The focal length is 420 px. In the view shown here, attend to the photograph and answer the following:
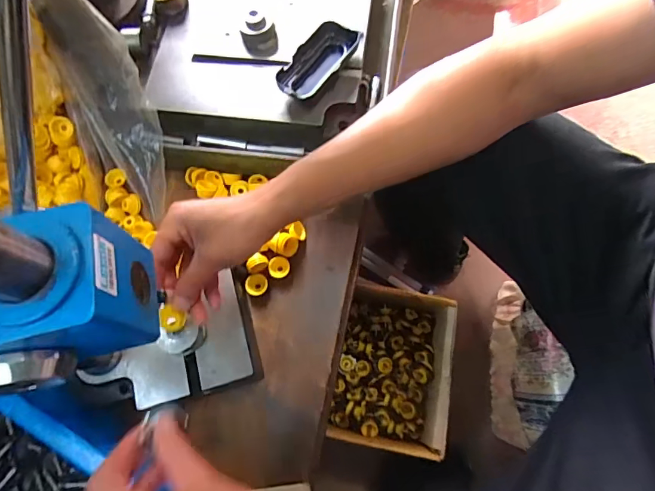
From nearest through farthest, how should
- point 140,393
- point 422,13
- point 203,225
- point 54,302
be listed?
point 54,302 < point 203,225 < point 140,393 < point 422,13

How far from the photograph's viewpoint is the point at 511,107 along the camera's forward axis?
0.356 meters

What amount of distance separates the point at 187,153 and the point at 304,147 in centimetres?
13.9

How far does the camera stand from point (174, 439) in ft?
0.865

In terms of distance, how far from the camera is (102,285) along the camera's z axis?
0.705 feet

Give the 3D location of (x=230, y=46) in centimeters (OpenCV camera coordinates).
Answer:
(-11.9, -24.4, 51.7)

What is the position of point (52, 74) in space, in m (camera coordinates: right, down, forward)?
(-0.315, -0.195, 0.486)

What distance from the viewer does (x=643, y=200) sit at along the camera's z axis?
43.2cm

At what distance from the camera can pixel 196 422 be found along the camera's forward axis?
17.13 inches

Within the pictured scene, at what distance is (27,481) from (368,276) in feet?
2.034

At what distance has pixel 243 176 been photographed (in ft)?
1.746

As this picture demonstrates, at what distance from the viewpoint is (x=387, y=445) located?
24.44 inches

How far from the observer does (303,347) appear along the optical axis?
46.8 cm

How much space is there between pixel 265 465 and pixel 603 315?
0.397 metres

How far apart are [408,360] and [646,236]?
15.09 inches

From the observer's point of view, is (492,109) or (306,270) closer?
(492,109)

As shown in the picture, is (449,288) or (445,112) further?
(449,288)

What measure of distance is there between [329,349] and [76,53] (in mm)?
463

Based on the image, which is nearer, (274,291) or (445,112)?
(445,112)

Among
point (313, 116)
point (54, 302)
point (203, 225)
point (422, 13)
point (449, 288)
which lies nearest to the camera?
point (54, 302)

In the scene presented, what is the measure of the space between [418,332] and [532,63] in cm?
49.0

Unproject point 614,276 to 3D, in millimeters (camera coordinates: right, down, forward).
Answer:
(316, 34, 463)

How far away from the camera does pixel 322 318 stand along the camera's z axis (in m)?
0.477
